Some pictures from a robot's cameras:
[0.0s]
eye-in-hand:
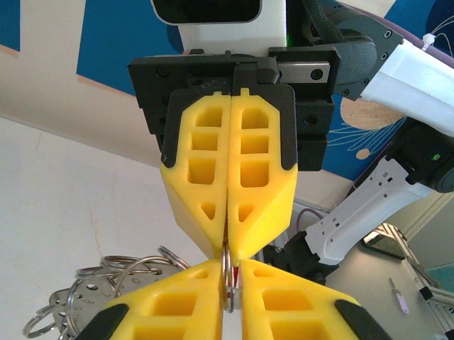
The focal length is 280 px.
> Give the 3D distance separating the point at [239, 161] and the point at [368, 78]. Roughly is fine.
Measured point to point, the point at [239, 161] and the point at [368, 78] are 19 centimetres apart.
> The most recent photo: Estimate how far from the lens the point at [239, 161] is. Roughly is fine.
The point at [239, 161] appears at a camera distance of 10 centimetres.
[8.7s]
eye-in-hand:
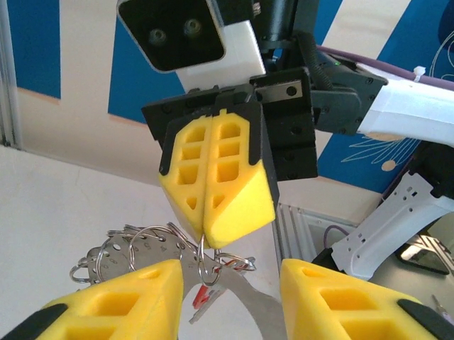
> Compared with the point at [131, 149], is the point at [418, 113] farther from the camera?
no
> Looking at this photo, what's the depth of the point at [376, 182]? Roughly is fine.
Measured from the camera, the point at [376, 182] is 77 centimetres away.
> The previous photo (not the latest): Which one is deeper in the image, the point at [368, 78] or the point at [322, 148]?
Depth comparison of the point at [322, 148] and the point at [368, 78]: the farther is the point at [368, 78].
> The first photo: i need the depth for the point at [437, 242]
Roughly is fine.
The depth at the point at [437, 242] is 186 centimetres.
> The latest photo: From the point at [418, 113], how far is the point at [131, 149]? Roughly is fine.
Measured in 3D, the distance from the point at [418, 113] to the point at [131, 149] is 63 centimetres.
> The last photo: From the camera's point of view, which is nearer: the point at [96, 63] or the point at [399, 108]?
Between the point at [399, 108] and the point at [96, 63], the nearer to the camera turns out to be the point at [399, 108].
